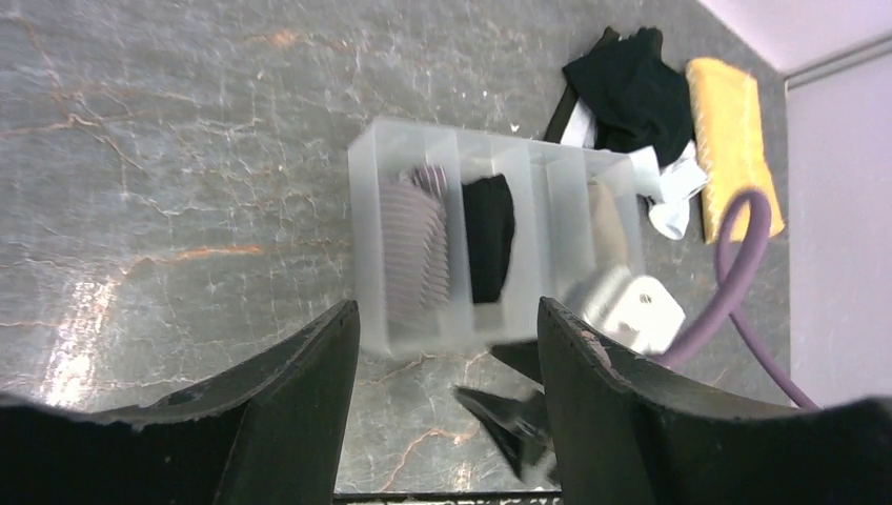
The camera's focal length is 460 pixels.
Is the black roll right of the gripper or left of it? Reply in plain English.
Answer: Right, no doubt.
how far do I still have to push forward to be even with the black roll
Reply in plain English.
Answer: About 16.6 cm.
